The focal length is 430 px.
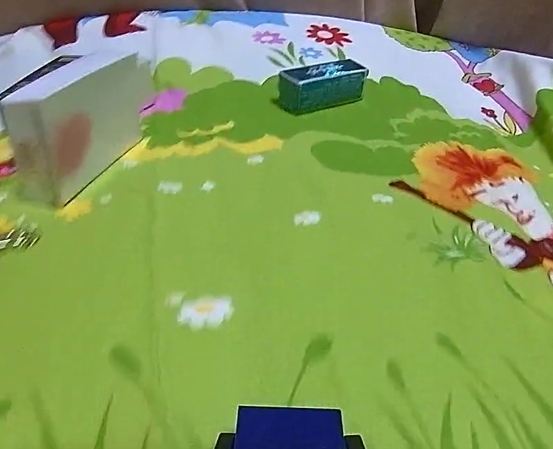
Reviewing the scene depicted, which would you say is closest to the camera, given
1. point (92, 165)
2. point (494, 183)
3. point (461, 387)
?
point (461, 387)

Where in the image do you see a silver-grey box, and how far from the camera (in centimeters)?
[78, 131], 21.1 centimeters

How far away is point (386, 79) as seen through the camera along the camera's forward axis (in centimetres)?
38.1

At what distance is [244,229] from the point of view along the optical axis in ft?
0.669

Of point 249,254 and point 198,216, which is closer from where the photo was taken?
point 249,254

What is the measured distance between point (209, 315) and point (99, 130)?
0.139 metres

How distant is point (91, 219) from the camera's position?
0.207 meters

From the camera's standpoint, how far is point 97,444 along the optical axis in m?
0.114

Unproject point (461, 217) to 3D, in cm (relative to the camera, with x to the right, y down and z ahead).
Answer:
(10.5, -0.8, 23.2)

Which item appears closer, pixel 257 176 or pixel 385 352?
pixel 385 352

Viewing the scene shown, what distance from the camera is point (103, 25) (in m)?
0.368

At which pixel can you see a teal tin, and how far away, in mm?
(322, 87), 320 mm

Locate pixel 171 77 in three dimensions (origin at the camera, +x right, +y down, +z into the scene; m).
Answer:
(-0.090, -0.134, 0.358)

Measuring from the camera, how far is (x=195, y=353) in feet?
0.477

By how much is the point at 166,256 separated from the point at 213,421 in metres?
0.083

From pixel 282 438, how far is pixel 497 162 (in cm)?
28.3

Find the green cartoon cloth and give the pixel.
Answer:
(156, 397)

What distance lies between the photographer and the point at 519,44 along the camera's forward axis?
16.51 inches

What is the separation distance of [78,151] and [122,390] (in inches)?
5.59

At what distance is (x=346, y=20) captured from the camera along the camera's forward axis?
42.5 centimetres
